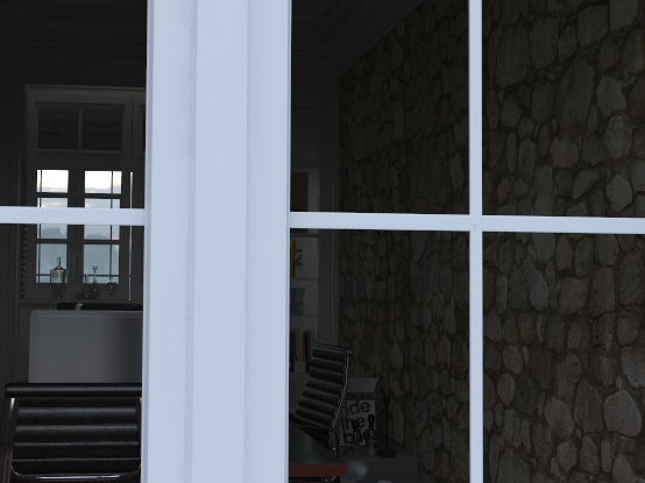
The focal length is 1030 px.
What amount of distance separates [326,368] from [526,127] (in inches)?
66.5

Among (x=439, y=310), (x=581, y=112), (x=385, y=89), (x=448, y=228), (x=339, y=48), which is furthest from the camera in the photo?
(x=339, y=48)

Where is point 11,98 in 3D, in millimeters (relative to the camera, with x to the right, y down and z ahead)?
(-2083, -960, 6741)

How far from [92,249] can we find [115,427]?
4.31 meters

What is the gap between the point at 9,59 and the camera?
264 inches

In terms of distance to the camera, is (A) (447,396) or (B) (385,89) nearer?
(A) (447,396)

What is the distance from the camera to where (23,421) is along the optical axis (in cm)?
295

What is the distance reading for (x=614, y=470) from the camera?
3.33m

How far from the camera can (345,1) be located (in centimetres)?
610

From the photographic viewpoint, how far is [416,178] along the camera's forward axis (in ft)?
17.8

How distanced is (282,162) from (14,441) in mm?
1896

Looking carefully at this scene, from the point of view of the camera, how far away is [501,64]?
14.1 ft

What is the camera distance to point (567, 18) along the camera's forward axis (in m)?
3.73

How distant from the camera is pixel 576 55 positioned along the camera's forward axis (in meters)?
3.64

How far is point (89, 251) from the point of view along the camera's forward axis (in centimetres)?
717

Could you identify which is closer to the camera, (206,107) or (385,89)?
(206,107)

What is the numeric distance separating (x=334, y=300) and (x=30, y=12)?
2.77m

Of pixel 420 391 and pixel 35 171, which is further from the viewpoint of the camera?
pixel 35 171

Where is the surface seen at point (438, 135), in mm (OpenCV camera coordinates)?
(560, -517, 5095)

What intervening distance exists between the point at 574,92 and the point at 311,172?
4.74 meters

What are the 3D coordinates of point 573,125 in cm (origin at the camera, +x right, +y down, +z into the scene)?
(86, -40, 365)

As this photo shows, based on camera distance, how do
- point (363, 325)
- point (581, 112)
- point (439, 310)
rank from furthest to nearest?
point (363, 325) → point (439, 310) → point (581, 112)

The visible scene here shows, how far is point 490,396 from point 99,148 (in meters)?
3.87
